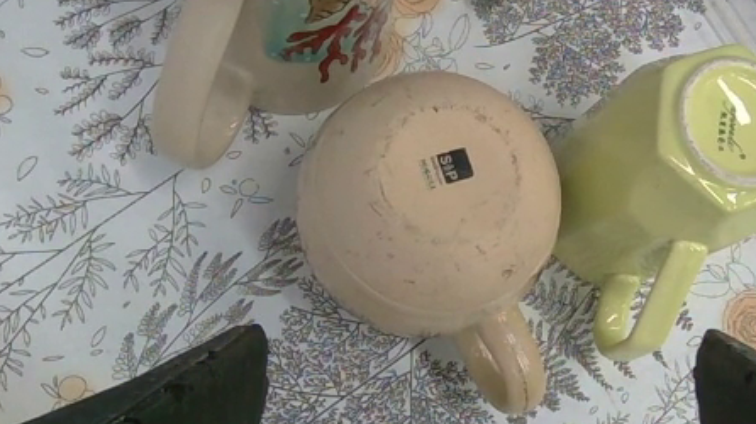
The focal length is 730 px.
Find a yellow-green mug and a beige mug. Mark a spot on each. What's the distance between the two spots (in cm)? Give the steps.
Yellow-green mug: pixel (680, 156), depth ≈ 24.5 cm
Beige mug: pixel (431, 199), depth ≈ 24.3 cm
Offset across the image ≈ 8.5 cm
Depth offset = 24.5 - 24.3 = 0.2 cm
Distance = √(offset across the image² + depth offset²) = √(8.5² + 0.2²) = 8.5 cm
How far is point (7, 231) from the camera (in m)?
0.290
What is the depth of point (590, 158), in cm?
28.2
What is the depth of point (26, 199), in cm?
29.4
